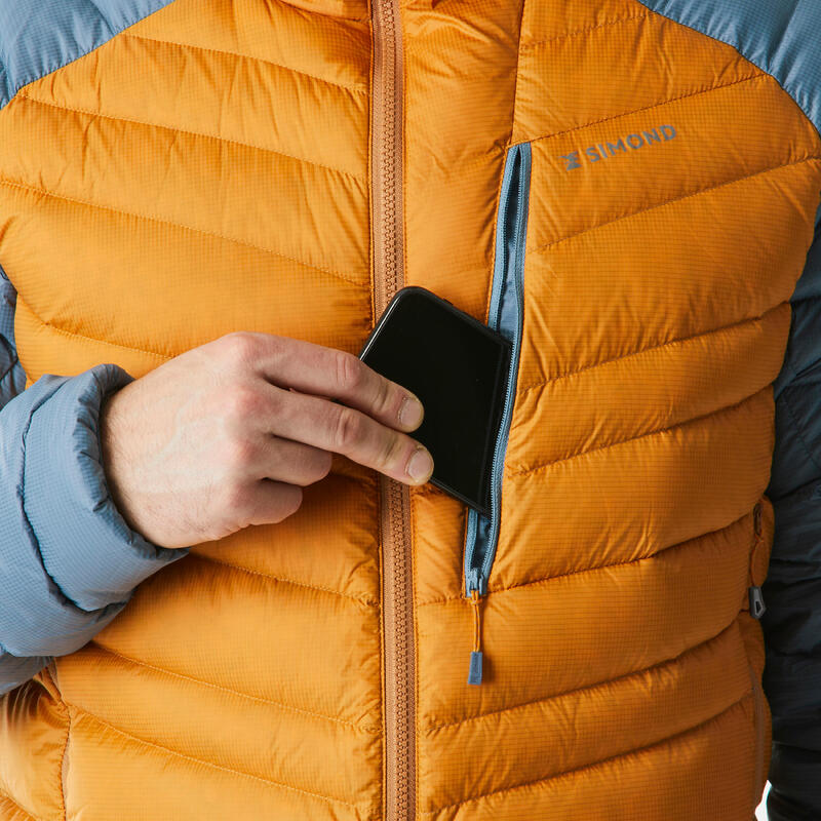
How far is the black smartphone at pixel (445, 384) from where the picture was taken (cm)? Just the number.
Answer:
59.7
